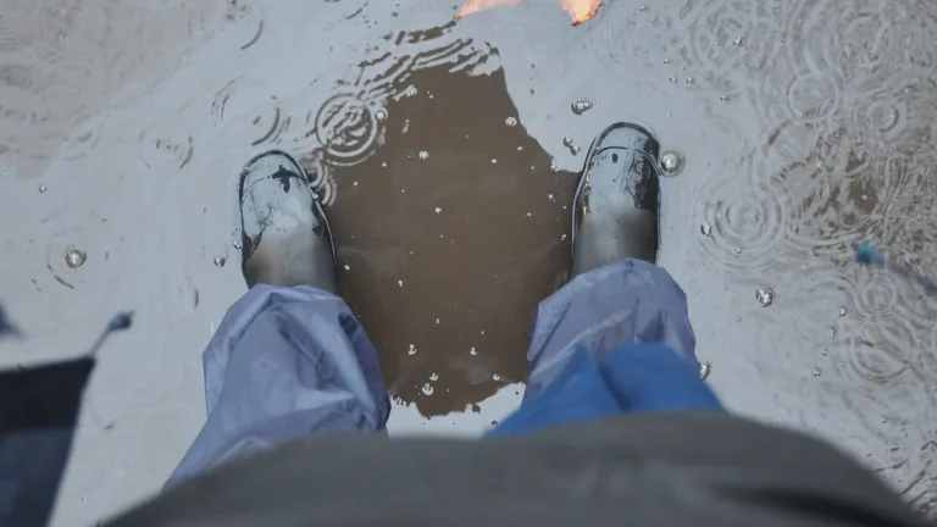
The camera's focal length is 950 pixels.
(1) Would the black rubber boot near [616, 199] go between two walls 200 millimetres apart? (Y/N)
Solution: Y
